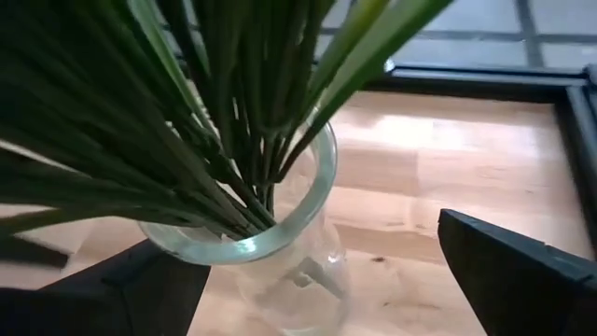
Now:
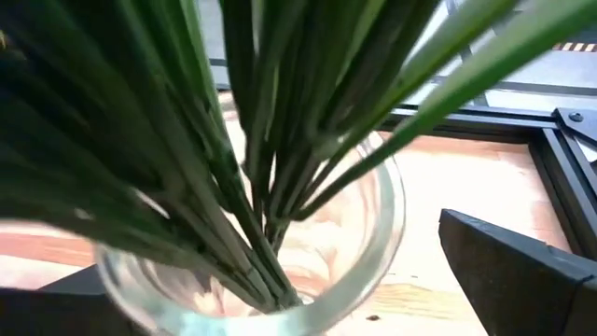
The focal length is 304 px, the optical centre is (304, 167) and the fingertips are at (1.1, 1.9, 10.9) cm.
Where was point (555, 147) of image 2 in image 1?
[577, 105]
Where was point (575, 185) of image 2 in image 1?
[592, 143]
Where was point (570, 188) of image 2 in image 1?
[587, 146]
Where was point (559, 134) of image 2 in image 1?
[587, 92]
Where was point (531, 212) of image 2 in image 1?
[543, 170]
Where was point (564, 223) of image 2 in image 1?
[578, 180]
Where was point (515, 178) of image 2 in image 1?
[533, 138]
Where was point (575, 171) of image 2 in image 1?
[593, 129]
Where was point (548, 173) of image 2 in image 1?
[569, 132]
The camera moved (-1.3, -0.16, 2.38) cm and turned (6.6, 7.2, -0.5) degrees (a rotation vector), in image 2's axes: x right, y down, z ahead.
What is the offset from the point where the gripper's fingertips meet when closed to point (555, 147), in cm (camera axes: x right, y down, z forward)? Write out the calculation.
In image 1: (577, 105)
Lens distortion: small
With the camera's turn undone = (577, 105) rotated by (-6.6, -7.2, 0.5) degrees = (512, 147)
Disparity in x = 512 − 555 = -43 px
Pixels from centre = 512 − 304 = 208 px
Depth = (focal length × move right − pixels from centre × move ahead) / disparity = (304 × (-1.3) − 208 × 2.38) / (-43) = (-395.2 − 495.04) / (-43) = -890.24 / (-43) = 20.7 cm
Right of the camera ≈ 17.3 cm
Down from the camera ≈ -1.4 cm
From the fingertips = (right, down, depth) − fingertips = (17.3, -1.4, 20.7) − (1.1, 1.9, 10.9) = (16.2, -3.3, 9.8) cm
Between the fingers? no
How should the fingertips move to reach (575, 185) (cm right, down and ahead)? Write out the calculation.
In image 1: (592, 143)
Lens distortion: small
With the camera's turn undone = (592, 143) rotated by (-6.6, -7.2, 0.5) degrees = (527, 181)
Disparity in x = 527 − 575 = -48 px
Pixels from centre = 527 − 304 = 223 px
Depth = (focal length × move right − pixels from centre × move ahead) / disparity = (304 × (-1.3) − 223 × 2.38) / (-48) = (-395.2 − 530.74) / (-48) = -925.94 / (-48) = 19.3 cm
Right of the camera ≈ 17.4 cm
Down from the camera ≈ 1.2 cm
From the fingertips = (right, down, depth) − fingertips = (17.4, 1.2, 19.3) − (1.1, 1.9, 10.9) = (16.3, -0.7, 8.4) cm
Between the fingers? no
